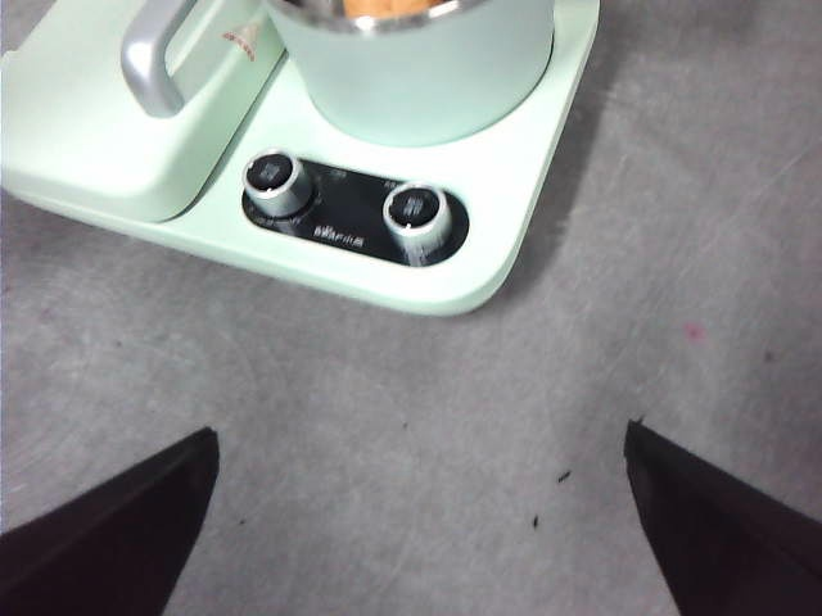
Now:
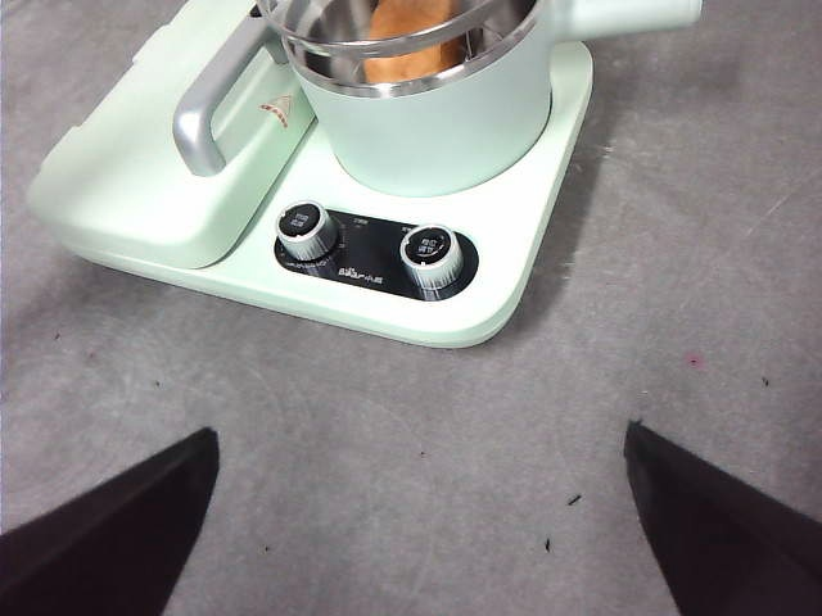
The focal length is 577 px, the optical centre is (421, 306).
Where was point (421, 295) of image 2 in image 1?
[406, 260]
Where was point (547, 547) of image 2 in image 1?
[535, 525]
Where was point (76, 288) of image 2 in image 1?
[25, 235]
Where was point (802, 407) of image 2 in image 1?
[802, 384]
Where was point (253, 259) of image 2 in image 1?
[219, 213]
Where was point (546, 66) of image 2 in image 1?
[550, 3]
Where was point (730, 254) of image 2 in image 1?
[736, 217]
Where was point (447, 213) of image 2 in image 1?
[435, 168]
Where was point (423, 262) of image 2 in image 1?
[408, 224]
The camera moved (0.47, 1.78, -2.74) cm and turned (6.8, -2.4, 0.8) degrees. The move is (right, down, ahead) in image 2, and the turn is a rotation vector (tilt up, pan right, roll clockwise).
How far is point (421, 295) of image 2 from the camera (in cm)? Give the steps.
Match in image 1: (406, 260)
Lens distortion: small
Corrected for the turn = (406, 260) rotated by (-6.8, 2.4, -0.8) degrees = (430, 329)
Disparity in y = 329 - 295 = 34 px
Pixels from centre = 329 - 306 = 23 px
Depth = (focal length × move down - pixels from centre × move ahead) / disparity = (577 × 1.78 - 23 × (-2.74)) / 34 = (1027.06 - (-63.02)) / 34 = 1090.08 / 34 = 32.1 cm
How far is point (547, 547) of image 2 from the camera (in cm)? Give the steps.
Match in image 1: (535, 525)
Lens distortion: small
Corrected for the turn = (535, 525) rotated by (-6.8, 2.4, -0.8) degrees = (571, 608)
Disparity in y = 608 - 547 = 61 px
Pixels from centre = 608 - 306 = 302 px
Depth = (focal length × move down - pixels from centre × move ahead) / disparity = (577 × 1.78 - 302 × (-2.74)) / 61 = (1027.06 - (-827.48)) / 61 = 1854.54 / 61 = 30.4 cm
